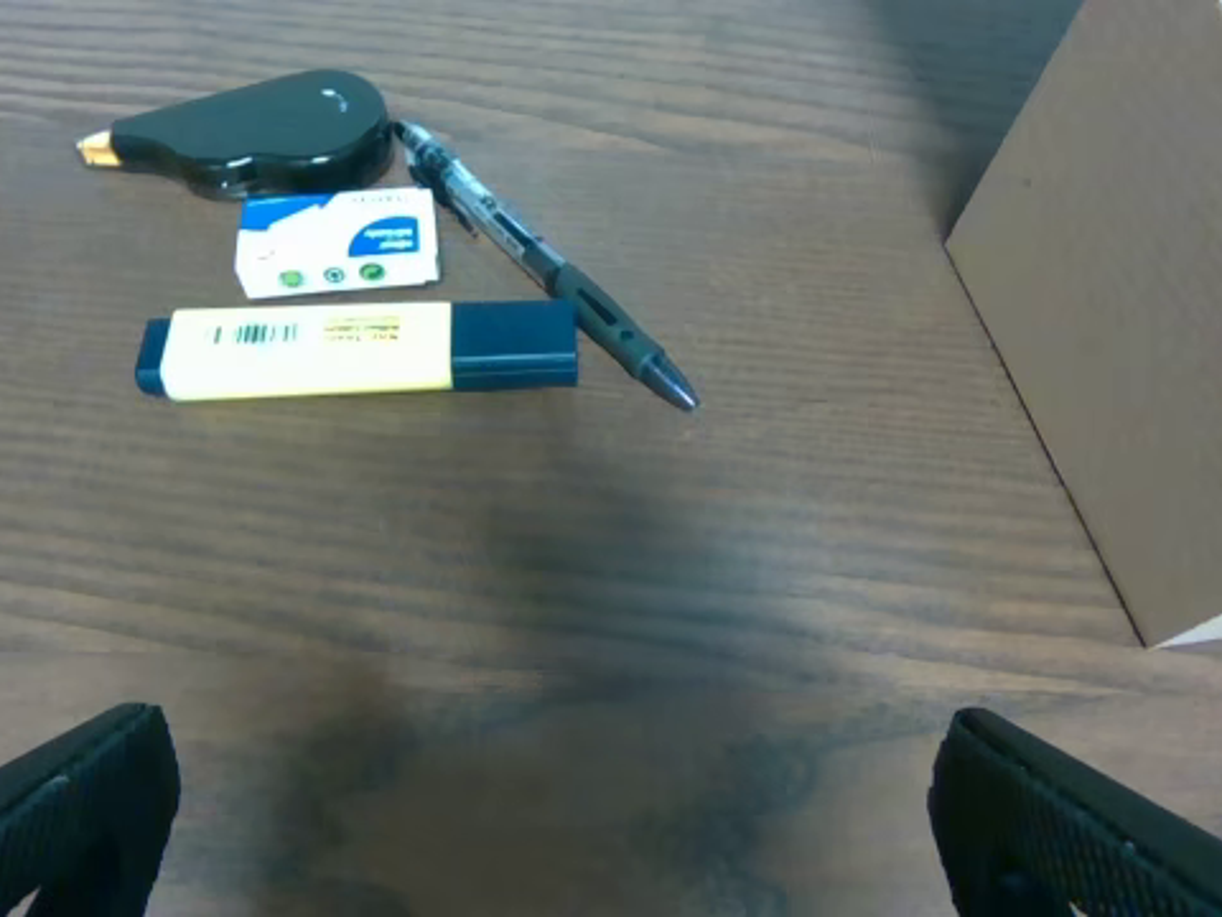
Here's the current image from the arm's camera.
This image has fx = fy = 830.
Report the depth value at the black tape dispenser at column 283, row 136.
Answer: About 25.3 cm
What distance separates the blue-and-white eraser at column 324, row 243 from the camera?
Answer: About 23.3 cm
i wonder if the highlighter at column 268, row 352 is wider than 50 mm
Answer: No
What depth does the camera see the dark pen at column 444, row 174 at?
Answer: About 25.9 cm
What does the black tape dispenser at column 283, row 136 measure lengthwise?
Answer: About 10.0 cm
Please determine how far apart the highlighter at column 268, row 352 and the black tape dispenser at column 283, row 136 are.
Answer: About 8.2 cm
